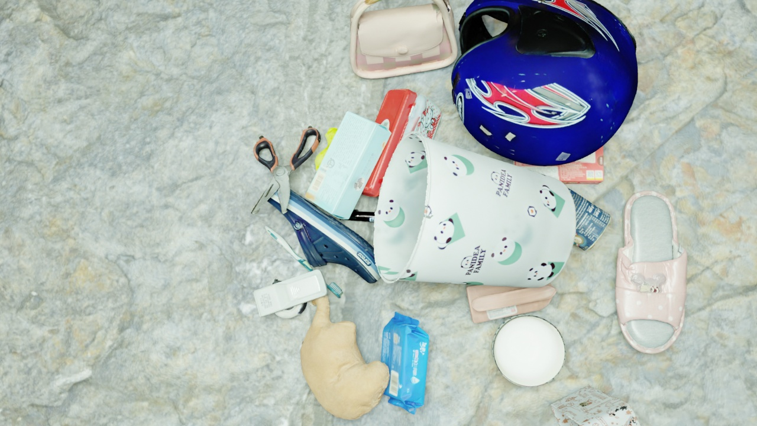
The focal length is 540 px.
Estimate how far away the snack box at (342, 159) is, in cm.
93.6
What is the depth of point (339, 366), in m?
0.890
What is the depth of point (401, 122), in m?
0.930
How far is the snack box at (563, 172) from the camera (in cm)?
96.2
